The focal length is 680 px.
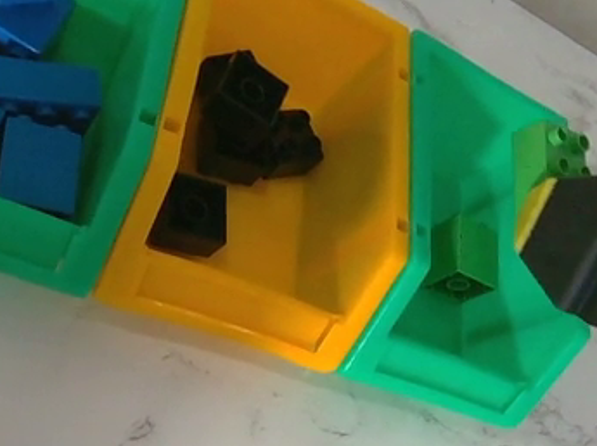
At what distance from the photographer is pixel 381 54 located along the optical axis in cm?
37.0

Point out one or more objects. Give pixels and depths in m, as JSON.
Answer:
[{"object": "orange bin", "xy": [336, 229], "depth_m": 0.348}]

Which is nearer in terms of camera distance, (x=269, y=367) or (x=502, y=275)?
(x=269, y=367)

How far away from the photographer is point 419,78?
35.9 cm

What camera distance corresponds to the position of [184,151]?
0.351 metres

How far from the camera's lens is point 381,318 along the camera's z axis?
0.310 m

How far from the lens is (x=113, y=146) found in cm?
26.6

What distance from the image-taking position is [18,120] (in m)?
0.276

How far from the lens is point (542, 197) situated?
300 mm

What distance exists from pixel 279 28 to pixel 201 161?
0.082 m

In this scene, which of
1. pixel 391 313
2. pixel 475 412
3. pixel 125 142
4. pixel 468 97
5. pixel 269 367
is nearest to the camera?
pixel 125 142

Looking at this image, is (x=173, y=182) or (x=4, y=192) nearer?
(x=4, y=192)

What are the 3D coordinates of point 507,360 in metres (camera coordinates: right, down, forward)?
(0.116, 0.077, 0.380)

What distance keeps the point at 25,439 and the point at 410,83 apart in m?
0.248

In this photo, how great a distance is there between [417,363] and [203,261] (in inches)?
4.59

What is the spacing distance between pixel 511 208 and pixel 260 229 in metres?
0.161

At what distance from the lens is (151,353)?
0.996 feet

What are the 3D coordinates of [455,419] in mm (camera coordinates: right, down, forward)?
(91, 113, 390)
